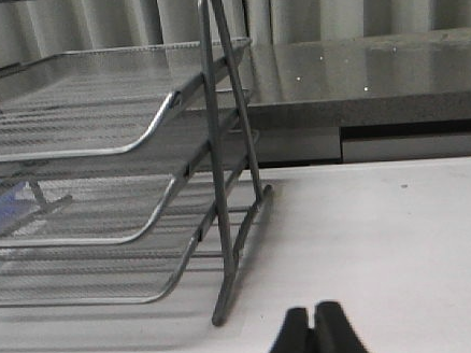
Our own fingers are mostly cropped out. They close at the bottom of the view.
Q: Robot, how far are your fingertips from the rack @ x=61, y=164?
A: 33.9 centimeters.
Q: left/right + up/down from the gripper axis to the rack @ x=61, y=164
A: Left 18.7 centimeters / down 4.2 centimeters.
